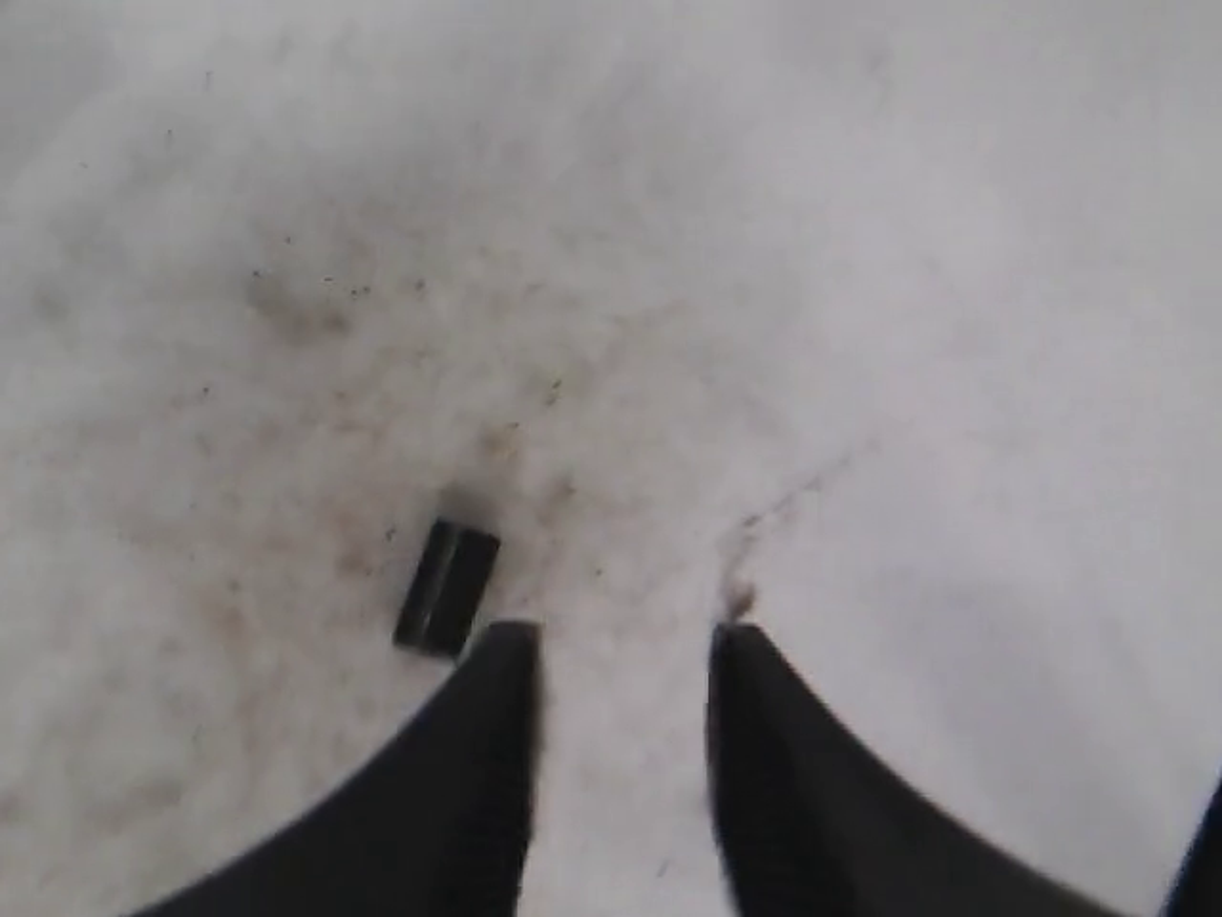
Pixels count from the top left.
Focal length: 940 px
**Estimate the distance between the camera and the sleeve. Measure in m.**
0.245 m

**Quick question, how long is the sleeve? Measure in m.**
0.034 m

